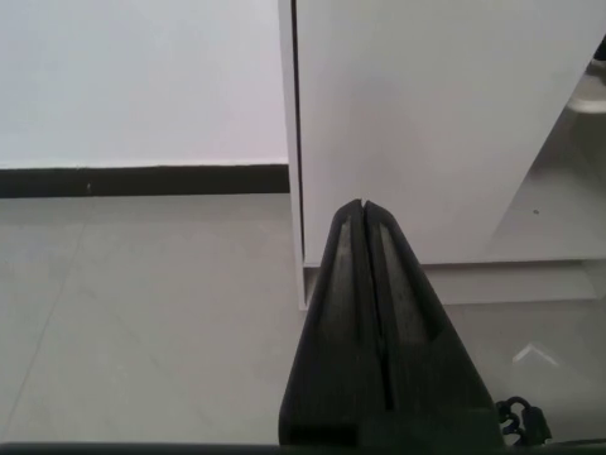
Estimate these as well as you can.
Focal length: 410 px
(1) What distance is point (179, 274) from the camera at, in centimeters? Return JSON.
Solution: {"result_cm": 66.5}
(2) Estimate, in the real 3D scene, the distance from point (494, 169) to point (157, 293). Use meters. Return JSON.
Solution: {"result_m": 0.510}
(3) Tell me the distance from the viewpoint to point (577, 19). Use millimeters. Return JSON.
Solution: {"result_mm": 285}
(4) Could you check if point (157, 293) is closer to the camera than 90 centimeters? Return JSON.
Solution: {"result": true}
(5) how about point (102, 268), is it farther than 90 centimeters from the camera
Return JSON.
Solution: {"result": false}
